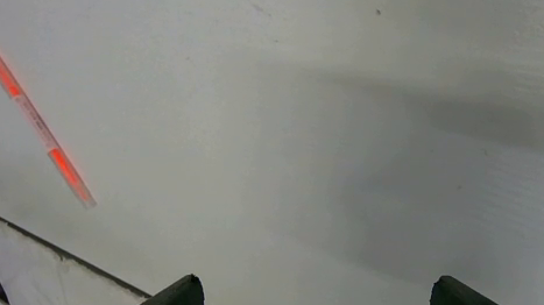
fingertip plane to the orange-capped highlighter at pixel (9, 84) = 23 centimetres
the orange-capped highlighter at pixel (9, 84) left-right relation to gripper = Left
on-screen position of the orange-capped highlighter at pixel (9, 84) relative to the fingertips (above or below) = Above
